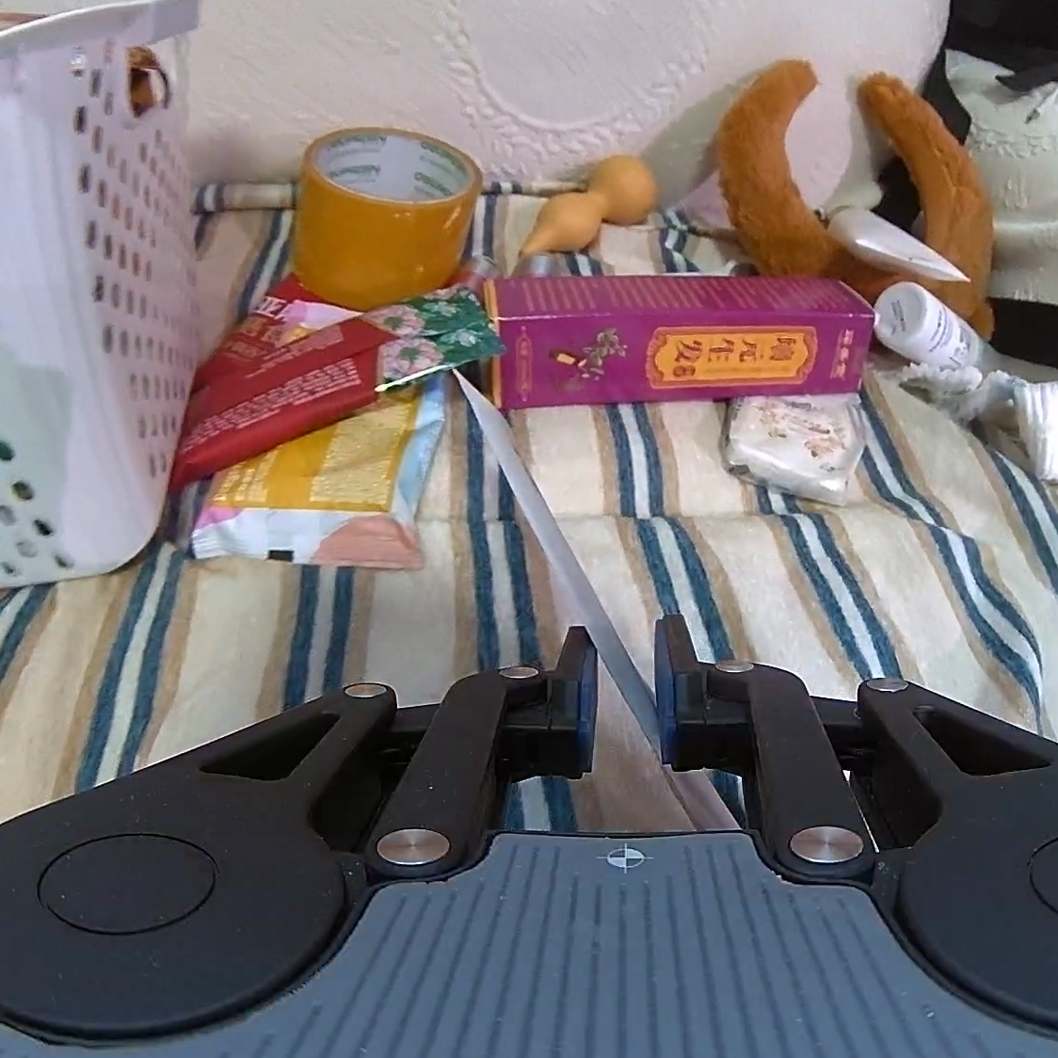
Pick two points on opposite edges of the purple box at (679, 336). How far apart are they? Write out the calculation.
Actual size: about 5.8 cm
Edge pixels: (677, 275), (682, 398)
Apparent size = sqrt((682 - 677)^2 + (398 - 275)^2) = 123 px
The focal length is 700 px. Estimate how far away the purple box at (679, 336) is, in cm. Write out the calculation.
Distance from the camera = focal length * actual size / apparent size = 700 * 5.8 / 123 = 33.0 cm
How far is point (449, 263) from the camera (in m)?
0.33
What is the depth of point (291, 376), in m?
0.25
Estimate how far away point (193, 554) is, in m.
0.21
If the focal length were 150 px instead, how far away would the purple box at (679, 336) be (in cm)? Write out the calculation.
Distance from the camera = focal length * actual size / apparent size = 150 * 5.8 / 123 = 7.1 cm
